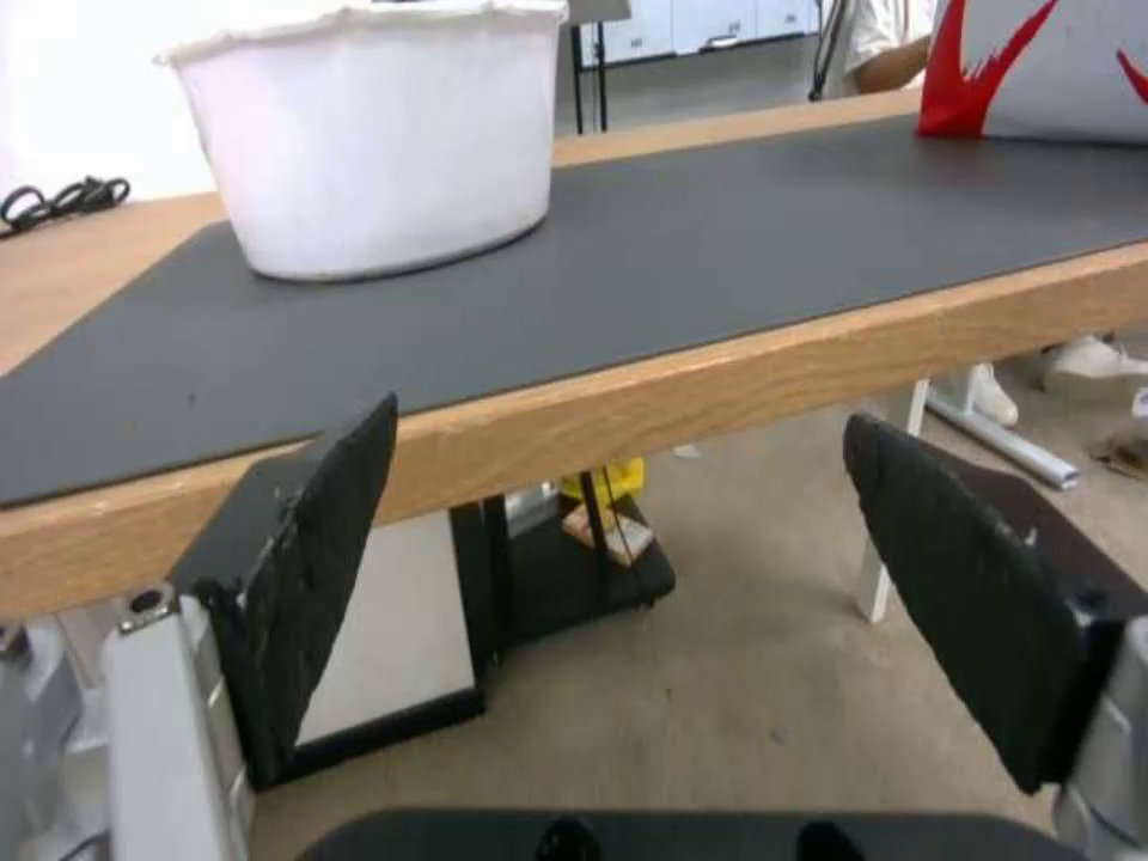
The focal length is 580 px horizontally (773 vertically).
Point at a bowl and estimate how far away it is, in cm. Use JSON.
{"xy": [371, 145], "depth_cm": 28.0}
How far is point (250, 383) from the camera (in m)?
0.224
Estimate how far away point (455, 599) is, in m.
1.034
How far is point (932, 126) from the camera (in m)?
0.509
